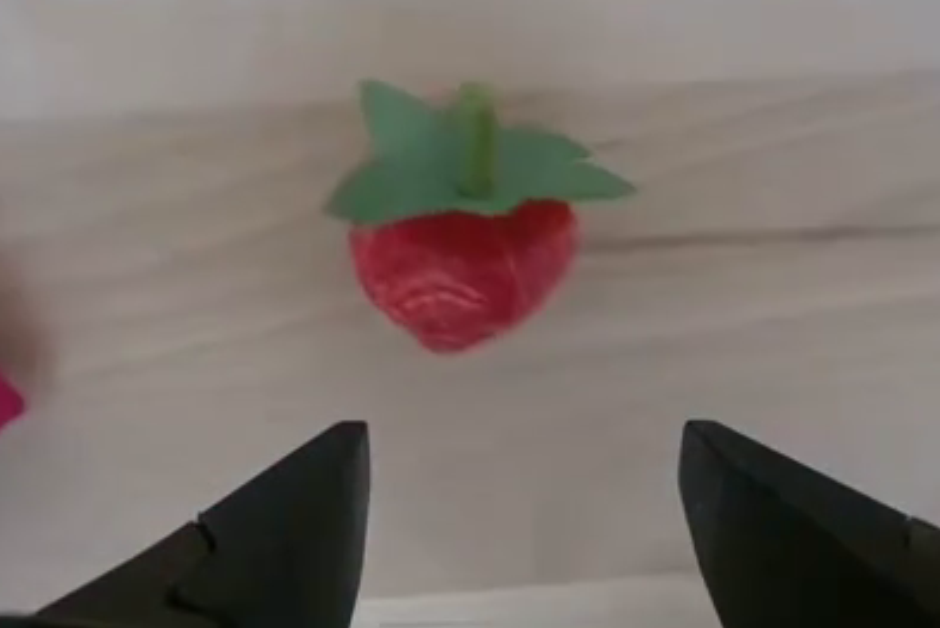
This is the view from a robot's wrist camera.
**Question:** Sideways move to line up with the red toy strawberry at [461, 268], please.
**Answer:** left by 1.0 centimetres

